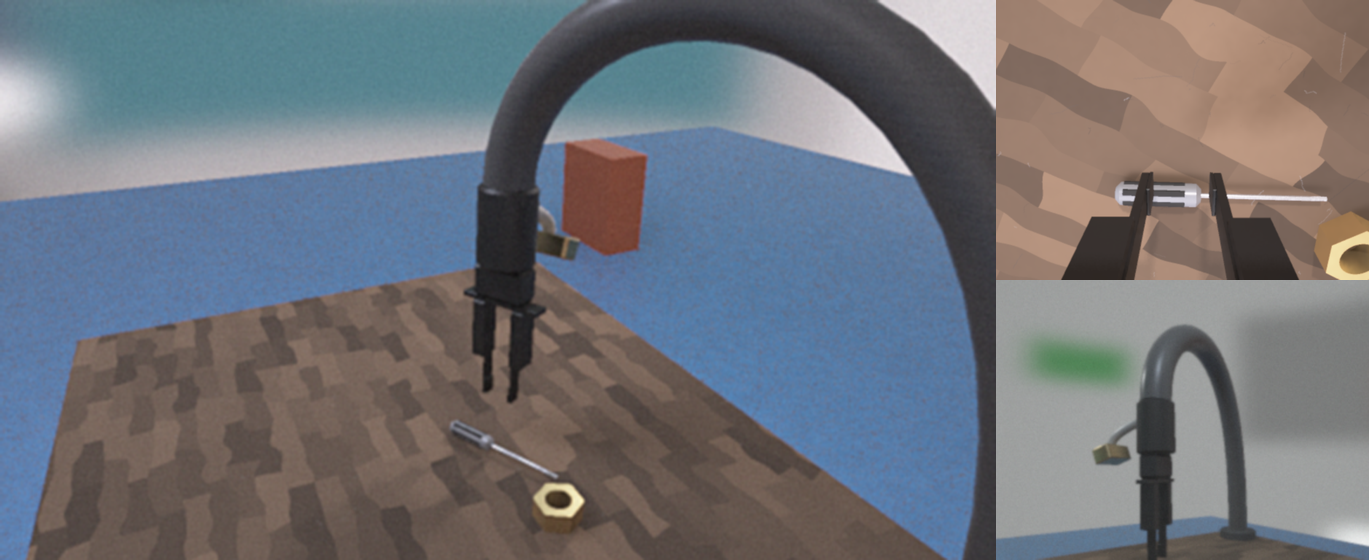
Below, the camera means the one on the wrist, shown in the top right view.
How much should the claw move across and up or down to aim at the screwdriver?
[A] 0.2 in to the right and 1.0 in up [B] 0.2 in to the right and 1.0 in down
[B] 0.2 in to the right and 1.0 in down
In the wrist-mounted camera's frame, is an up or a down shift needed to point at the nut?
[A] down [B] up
[A] down
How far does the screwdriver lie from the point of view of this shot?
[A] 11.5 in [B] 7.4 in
[B] 7.4 in
